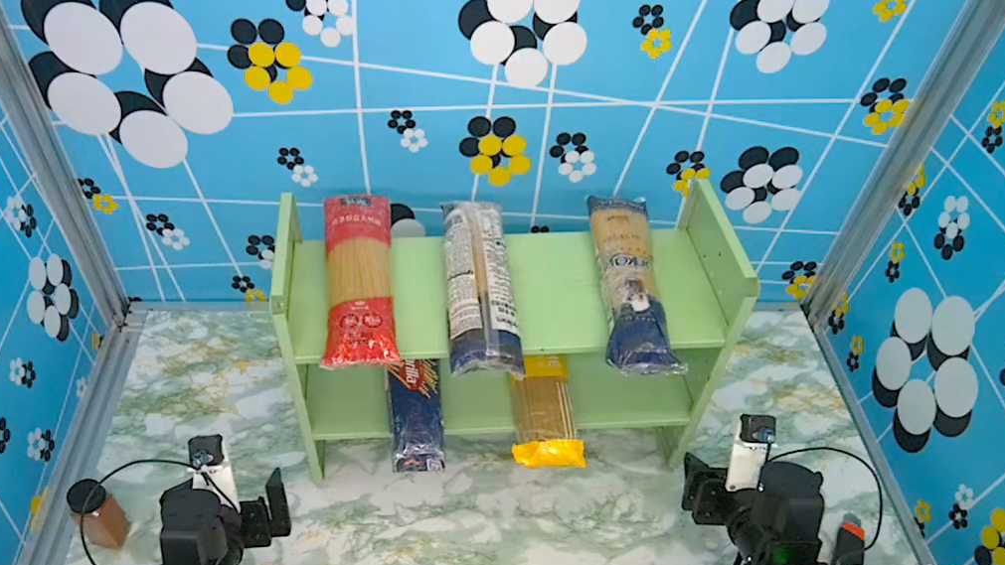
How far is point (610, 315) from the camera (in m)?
0.811
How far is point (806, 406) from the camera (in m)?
1.096
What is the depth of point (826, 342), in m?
1.241
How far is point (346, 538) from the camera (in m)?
0.967
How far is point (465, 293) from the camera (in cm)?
81.3
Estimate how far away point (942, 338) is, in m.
0.976
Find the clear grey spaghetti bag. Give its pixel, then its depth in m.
(483, 324), 0.786 m
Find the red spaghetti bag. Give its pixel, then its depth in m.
(360, 319), 0.779 m
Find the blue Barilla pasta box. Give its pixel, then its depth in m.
(417, 418), 0.875 m
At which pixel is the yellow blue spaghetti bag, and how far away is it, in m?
(639, 340), 0.762 m
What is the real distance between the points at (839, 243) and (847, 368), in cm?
20.4
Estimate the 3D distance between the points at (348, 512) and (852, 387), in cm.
82.6
